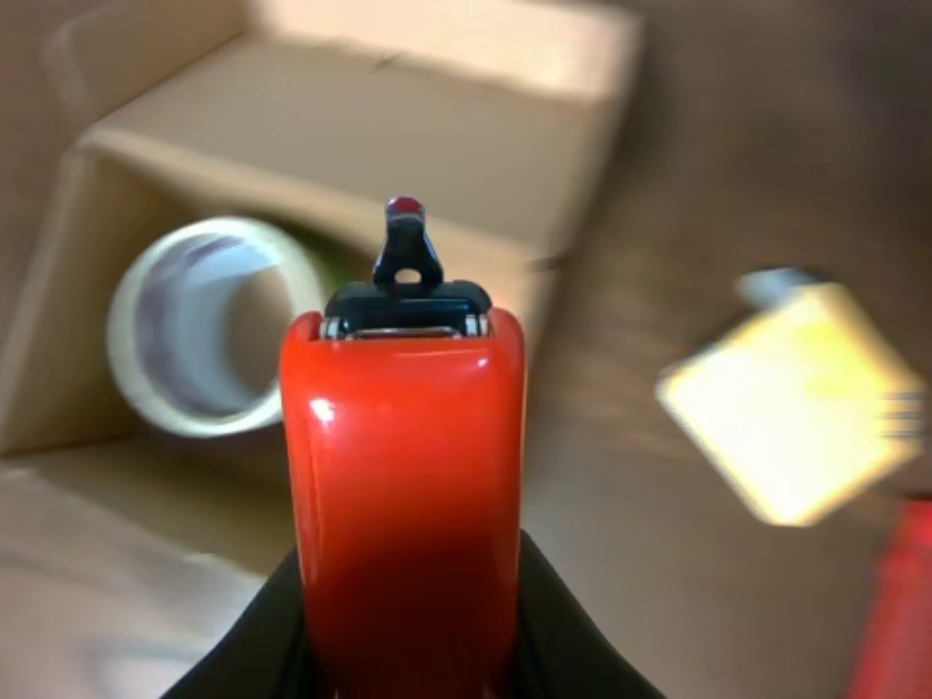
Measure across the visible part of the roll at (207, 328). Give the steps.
True size ≈ 9.4 cm
Endpoints: (168, 429), (250, 219)
Size in the image = √((250 - 168)² + (429 - 219)²) = 225 px
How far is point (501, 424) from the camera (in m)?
0.06
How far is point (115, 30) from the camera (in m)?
0.26
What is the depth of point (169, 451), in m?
0.33
